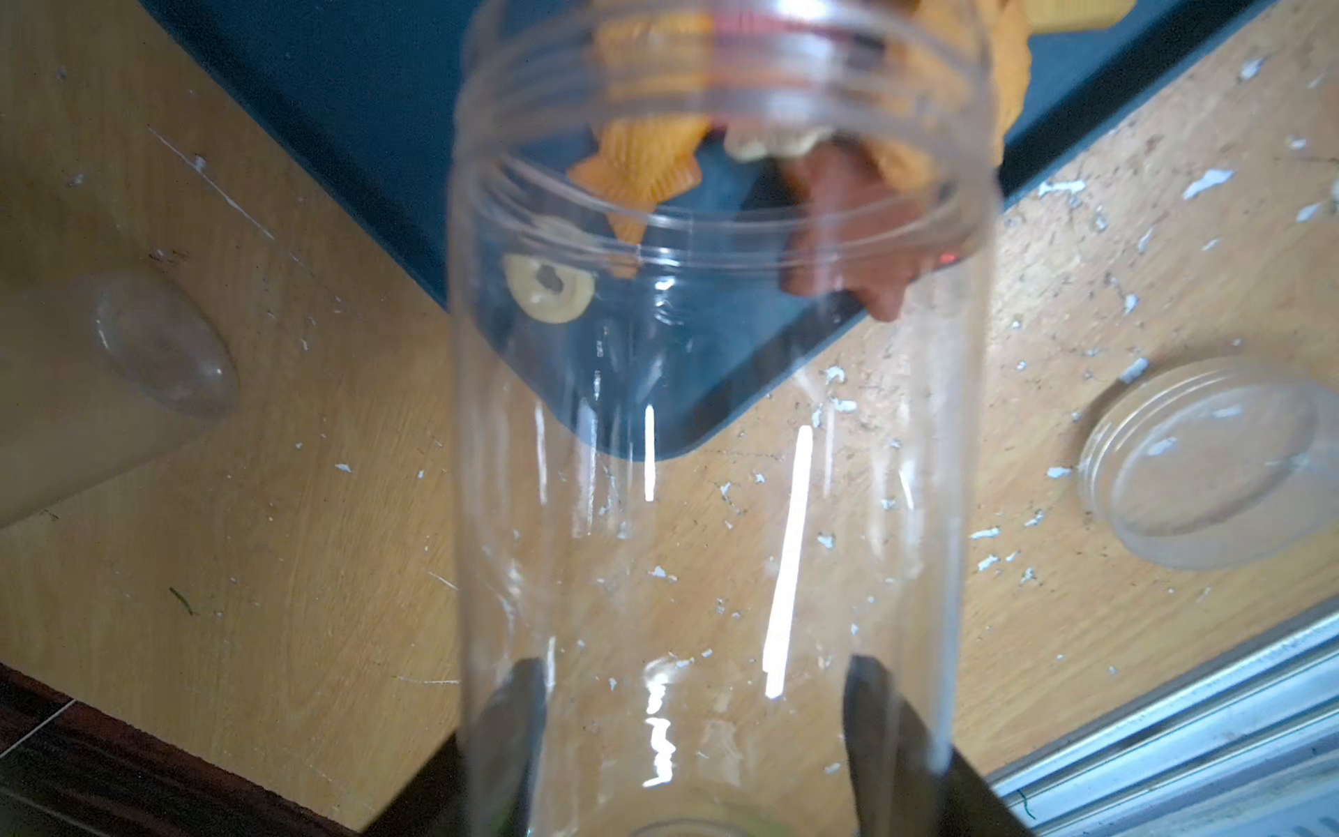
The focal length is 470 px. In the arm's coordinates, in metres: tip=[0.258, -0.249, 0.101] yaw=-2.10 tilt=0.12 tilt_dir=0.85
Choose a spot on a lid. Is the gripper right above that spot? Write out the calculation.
Lid: at (1211, 455)
Where the gripper would land: (715, 447)
Error right in the picture ≈ 0.160 m
Error up in the picture ≈ 0.012 m
Picture right, in the arm's axes = (cos(yaw), sin(yaw)) = (cos(-2.10), sin(-2.10)) = (-0.505, -0.863)
Picture up, in the arm's axes = (-sin(yaw), cos(yaw)) = (0.863, -0.505)
Move = error right × picture right + error up × picture up = 0.160 × (-0.505, -0.863) + 0.012 × (0.863, -0.505) = (-0.070, -0.144) m
New position = tip + move = (0.258, -0.249) + (-0.070, -0.144) = (0.188, -0.393) m
Distance to move = √((-0.070)² + (-0.144)²) = 0.160 m
Lined up (within 0.02 m)? 0.160 ≥ 0.02, so no
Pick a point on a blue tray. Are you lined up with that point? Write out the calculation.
Blue tray: at (341, 74)
Where the gripper would land: (715, 447)
Error right in the picture ≈ -0.109 m
Error up in the picture ≈ 0.113 m
Picture right, in the arm's axes = (cos(yaw), sin(yaw)) = (cos(-2.10), sin(-2.10)) = (-0.505, -0.863)
Picture up, in the arm's axes = (-sin(yaw), cos(yaw)) = (0.863, -0.505)
Move = error right × picture right + error up × picture up = -0.109 × (-0.505, -0.863) + 0.113 × (0.863, -0.505) = (0.153, 0.037) m
New position = tip + move = (0.258, -0.249) + (0.153, 0.037) = (0.411, -0.212) m
Distance to move = √(0.153² + 0.037²) = 0.157 m
Lined up (within 0.02 m)? 0.157 ≥ 0.02, so no
